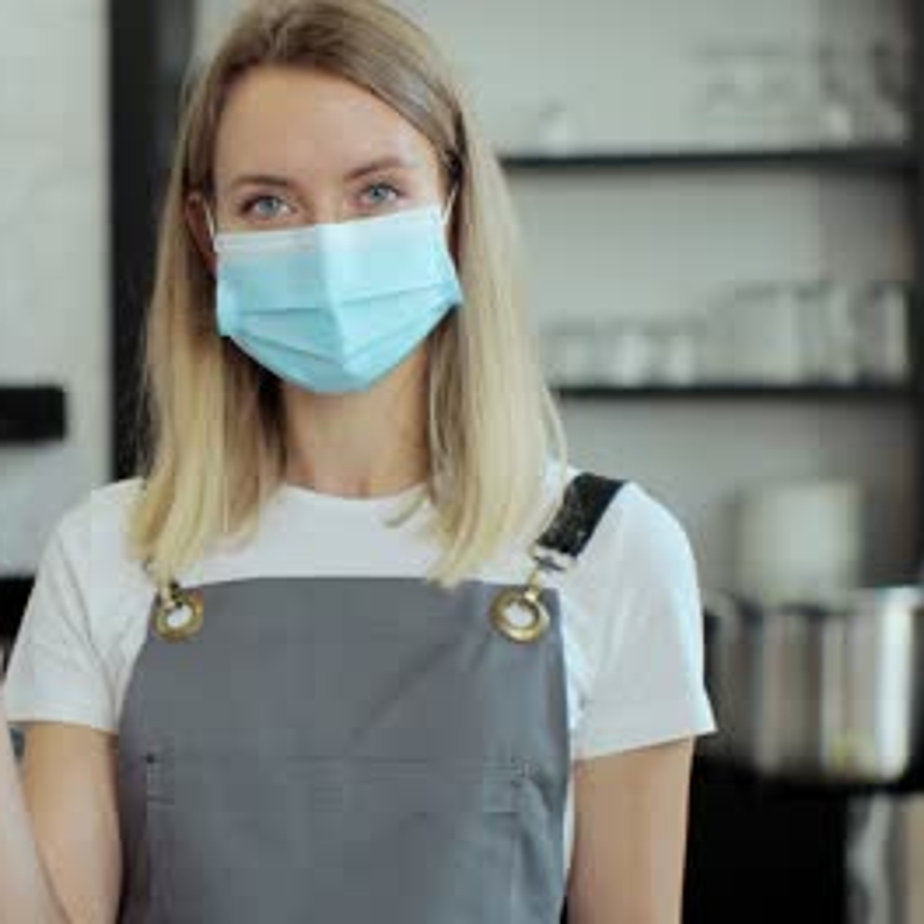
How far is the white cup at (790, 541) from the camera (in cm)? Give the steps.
Edge pixels: (733, 542), (862, 541)
Physical size ≈ 26.4 cm
Apparent size = √((862 - 733)² + (542 - 541)²) = 129 px
Focal length ≈ 2520 px
Depth = focal length · physical size / apparent size = 2520 · 26.4 / 129 = 515.7 cm
